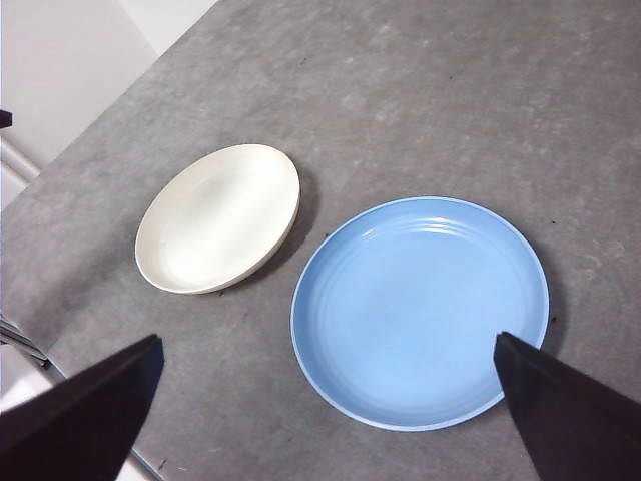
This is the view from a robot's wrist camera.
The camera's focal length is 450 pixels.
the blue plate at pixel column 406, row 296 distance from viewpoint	37.7 cm.
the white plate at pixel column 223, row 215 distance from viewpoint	51.9 cm.
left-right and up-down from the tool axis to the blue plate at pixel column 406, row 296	6.4 cm to the right / 10.9 cm down.
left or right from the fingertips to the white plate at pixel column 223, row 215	Left.
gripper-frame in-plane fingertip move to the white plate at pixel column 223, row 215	12.0 cm to the left / 9.1 cm down.
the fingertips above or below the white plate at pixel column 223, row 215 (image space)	Below.
